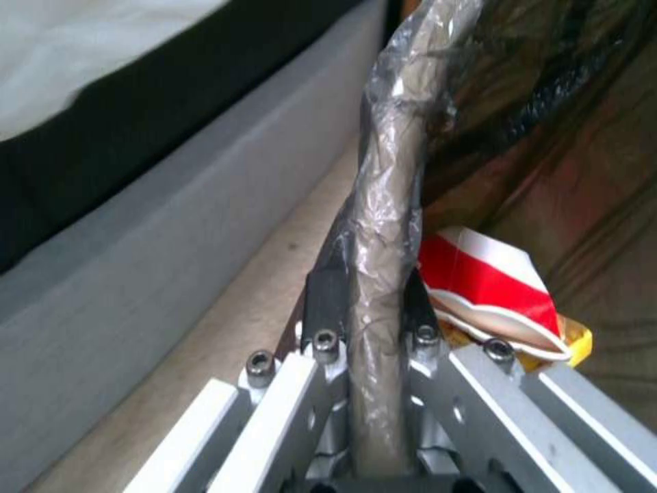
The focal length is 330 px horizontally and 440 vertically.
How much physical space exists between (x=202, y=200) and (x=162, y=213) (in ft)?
0.193

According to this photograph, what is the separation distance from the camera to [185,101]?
0.411 metres

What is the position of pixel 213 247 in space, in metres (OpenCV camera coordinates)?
(-0.165, -0.001, 0.490)

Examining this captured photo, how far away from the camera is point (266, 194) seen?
0.558 m

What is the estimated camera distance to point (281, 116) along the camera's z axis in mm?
544

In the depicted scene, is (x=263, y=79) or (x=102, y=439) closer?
(x=102, y=439)

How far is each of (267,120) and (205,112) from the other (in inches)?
4.07

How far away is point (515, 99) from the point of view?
0.563 feet

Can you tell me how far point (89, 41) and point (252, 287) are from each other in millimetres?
328

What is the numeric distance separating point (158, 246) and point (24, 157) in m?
0.146

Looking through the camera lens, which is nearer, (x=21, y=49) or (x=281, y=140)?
(x=21, y=49)

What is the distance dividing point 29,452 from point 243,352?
0.782 feet

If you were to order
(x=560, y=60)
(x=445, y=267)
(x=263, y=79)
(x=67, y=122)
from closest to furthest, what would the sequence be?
(x=560, y=60)
(x=445, y=267)
(x=67, y=122)
(x=263, y=79)

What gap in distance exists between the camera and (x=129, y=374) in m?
0.428

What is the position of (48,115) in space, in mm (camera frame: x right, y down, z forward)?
(-220, -79, 262)

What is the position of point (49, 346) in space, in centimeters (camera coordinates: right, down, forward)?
(-28.2, 7.5, 33.7)

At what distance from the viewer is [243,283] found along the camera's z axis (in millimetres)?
541

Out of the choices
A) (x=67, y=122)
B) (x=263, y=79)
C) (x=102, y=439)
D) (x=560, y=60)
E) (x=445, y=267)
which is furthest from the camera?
(x=263, y=79)

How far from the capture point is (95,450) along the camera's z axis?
1.300 feet

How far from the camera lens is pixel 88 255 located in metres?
0.349

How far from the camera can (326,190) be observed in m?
0.665

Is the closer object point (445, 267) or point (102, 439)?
point (445, 267)

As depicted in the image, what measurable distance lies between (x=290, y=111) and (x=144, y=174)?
0.248m
